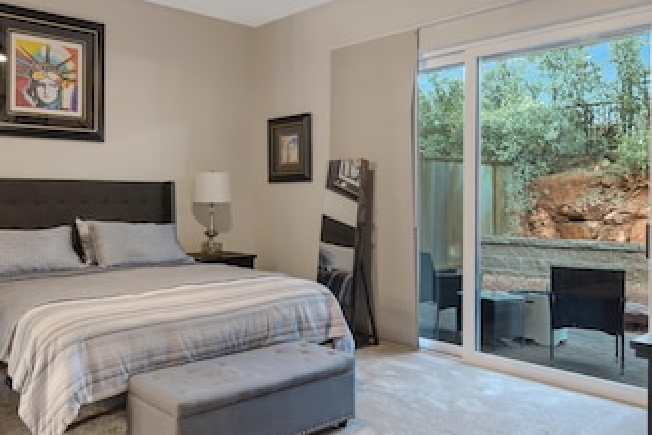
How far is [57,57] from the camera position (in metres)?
4.41

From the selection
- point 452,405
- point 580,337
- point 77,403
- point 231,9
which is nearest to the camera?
point 77,403

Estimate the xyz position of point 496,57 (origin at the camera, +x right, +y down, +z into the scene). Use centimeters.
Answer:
(113, -112, 451)

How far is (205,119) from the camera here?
5.61 metres

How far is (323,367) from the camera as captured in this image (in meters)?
2.96

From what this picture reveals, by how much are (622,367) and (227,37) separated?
415cm

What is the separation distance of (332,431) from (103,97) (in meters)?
3.21

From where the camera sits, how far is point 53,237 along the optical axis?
3.97 m

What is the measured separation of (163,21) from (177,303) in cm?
315

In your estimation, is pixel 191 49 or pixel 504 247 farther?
pixel 191 49

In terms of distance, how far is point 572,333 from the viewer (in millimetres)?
4399

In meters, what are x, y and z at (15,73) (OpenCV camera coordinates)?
(-2.31, -1.08, 4.17)

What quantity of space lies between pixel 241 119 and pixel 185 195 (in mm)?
1011

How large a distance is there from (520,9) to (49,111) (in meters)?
3.42

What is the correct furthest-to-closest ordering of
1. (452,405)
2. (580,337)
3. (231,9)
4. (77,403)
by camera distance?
(231,9) > (580,337) > (452,405) > (77,403)

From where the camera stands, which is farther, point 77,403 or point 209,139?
point 209,139

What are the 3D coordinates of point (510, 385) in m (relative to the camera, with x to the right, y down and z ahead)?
(1.10, 1.04, 4.12)

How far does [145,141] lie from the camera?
5105mm

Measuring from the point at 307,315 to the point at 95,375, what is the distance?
54.0 inches

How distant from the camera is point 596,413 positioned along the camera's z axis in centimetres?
369

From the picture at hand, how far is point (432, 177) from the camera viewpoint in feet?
16.0

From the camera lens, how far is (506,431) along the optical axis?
3.34m

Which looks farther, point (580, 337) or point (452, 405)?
point (580, 337)
